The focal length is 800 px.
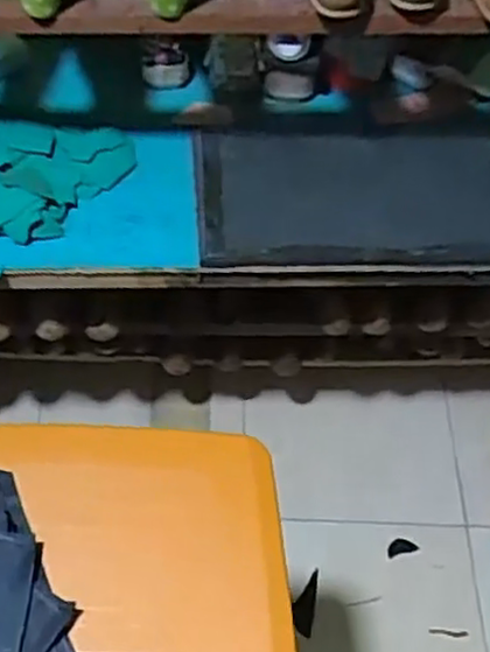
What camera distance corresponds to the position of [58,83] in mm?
1132

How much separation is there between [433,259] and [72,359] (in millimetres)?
672

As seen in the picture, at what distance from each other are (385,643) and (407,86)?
0.902 metres

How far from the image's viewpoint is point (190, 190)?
43.06 inches

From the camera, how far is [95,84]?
1.145m

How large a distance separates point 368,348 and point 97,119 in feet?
1.981

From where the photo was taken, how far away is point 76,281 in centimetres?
101.2

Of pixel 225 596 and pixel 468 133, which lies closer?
pixel 225 596

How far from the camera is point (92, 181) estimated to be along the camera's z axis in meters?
1.055

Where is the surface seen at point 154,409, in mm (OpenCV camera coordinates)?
(-183, 170, 1601)

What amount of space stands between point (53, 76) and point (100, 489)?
2.158 ft

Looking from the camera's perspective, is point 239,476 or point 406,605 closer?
point 239,476

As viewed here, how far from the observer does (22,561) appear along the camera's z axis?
2.075 feet

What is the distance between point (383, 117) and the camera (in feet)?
4.062

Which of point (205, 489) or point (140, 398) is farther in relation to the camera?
point (140, 398)

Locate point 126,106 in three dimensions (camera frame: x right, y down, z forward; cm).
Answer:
(-17.3, -31.6, 118.3)

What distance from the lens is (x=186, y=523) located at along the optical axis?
683 millimetres

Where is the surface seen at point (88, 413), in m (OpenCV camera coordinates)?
(-0.312, 0.174, 1.563)

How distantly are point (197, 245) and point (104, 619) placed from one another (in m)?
0.540

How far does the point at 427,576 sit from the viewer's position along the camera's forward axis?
1425 mm

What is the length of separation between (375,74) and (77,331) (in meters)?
0.580

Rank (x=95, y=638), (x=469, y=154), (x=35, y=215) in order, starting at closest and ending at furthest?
(x=95, y=638)
(x=35, y=215)
(x=469, y=154)

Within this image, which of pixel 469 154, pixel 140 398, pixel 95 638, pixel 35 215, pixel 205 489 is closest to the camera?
pixel 95 638
